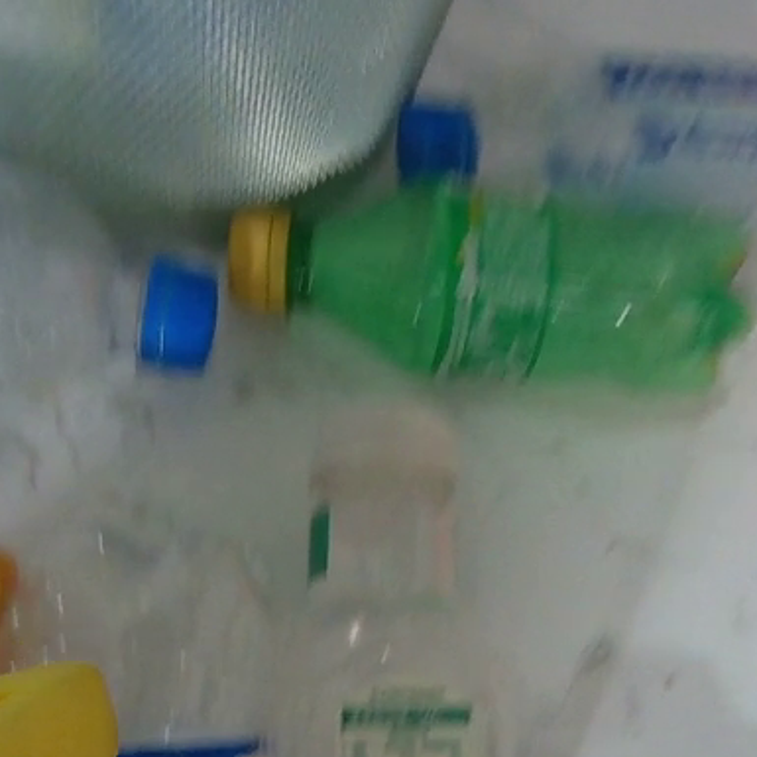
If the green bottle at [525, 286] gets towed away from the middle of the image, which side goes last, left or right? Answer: left
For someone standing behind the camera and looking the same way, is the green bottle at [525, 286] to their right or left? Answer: right
